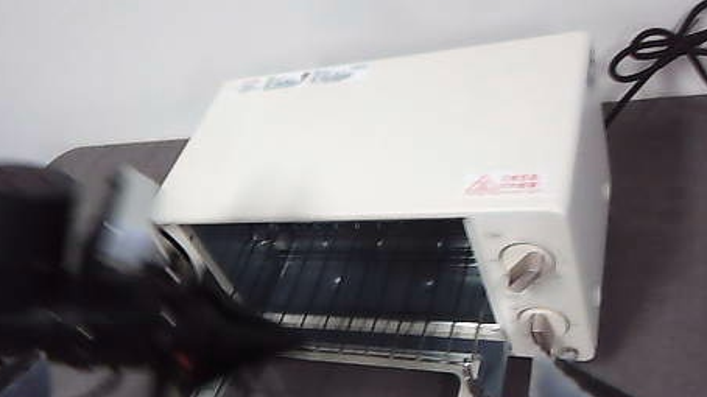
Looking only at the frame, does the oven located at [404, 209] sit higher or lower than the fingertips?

higher

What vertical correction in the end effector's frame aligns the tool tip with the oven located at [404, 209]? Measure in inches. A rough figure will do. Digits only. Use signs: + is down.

4

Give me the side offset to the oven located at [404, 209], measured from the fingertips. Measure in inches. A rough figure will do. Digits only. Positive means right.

3

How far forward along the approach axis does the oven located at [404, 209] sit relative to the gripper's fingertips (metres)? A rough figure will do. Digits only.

0.36

